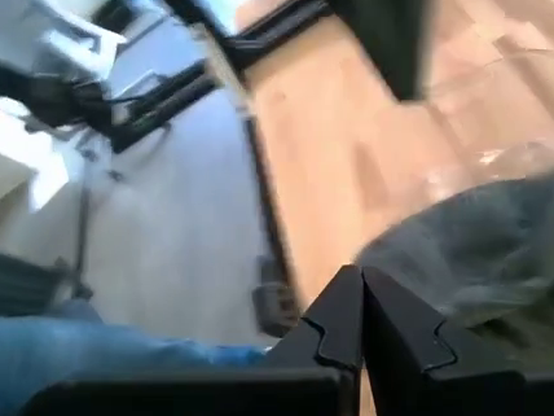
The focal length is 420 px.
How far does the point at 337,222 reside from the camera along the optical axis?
47.8 centimetres

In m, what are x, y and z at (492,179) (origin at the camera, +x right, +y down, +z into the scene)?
(0.214, -0.028, 0.394)

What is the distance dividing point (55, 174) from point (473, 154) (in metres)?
3.093

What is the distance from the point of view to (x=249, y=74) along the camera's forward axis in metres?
0.703

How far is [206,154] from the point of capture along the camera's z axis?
7.070 feet

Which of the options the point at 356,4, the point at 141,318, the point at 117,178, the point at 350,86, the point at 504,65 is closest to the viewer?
the point at 356,4

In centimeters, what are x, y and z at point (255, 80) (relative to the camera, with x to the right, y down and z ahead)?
(-3.3, -20.4, 68.2)

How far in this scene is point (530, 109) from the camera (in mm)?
403

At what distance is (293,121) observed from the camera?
1.945ft

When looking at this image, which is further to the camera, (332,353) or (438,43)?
(438,43)

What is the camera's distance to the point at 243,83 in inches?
27.48

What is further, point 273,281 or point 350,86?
point 350,86

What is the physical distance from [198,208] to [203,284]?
0.396m

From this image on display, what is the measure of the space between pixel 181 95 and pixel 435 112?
1.522 feet

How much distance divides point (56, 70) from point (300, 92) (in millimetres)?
2069

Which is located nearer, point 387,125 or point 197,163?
point 387,125

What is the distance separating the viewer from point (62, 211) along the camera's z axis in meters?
2.725

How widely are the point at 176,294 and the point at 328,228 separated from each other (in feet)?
4.878

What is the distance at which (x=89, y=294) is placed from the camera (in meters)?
2.219

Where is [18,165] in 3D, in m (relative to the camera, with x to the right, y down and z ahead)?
(-1.695, -0.282, 2.963)

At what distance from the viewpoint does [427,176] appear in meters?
0.437

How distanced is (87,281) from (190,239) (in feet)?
2.335

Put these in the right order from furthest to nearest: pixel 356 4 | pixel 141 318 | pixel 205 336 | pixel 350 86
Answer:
pixel 141 318
pixel 205 336
pixel 350 86
pixel 356 4
